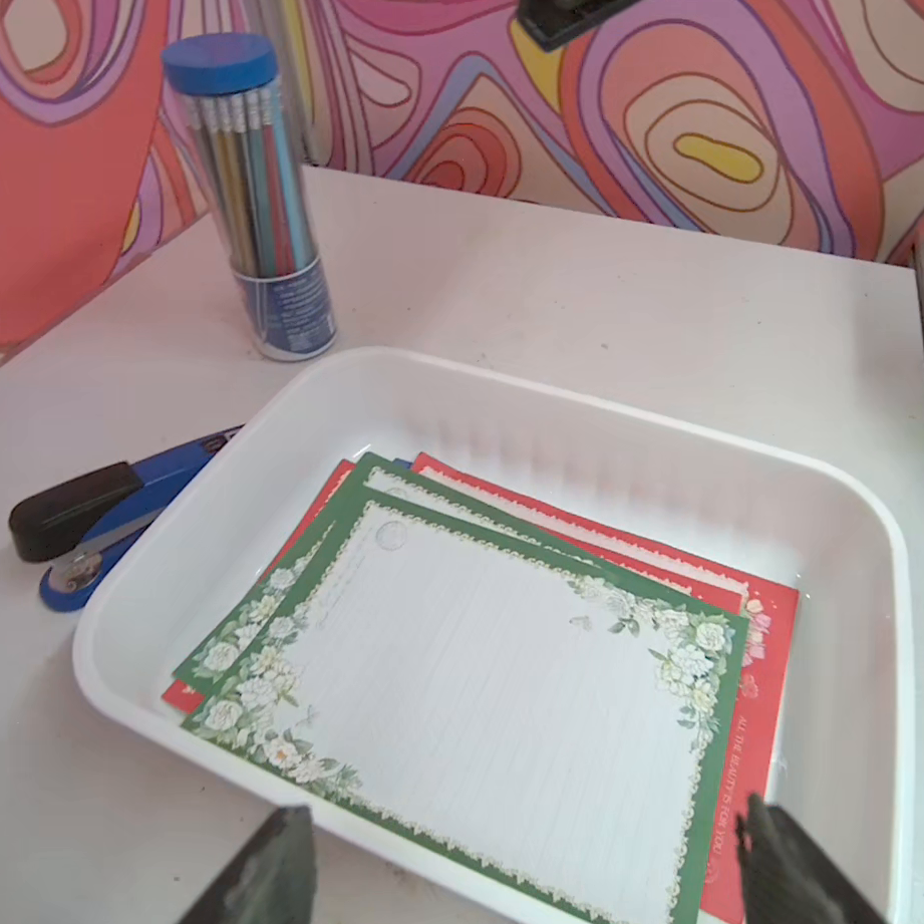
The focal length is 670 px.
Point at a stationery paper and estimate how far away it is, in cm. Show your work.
Pixel: (484, 686)
Edges: (259, 587), (717, 791)
Span in the image = √((717 − 259)² + (791 − 587)²) = 501 px
Actual span ≈ 26.8 cm
Distance from the camera = focal length × actual span / span in the image = 670 × 26.8 / 501 = 35.8 cm
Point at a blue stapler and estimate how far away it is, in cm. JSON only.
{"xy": [75, 523], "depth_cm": 36.8}
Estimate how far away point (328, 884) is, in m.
0.29
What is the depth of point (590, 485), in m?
0.43
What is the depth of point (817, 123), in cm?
65.2
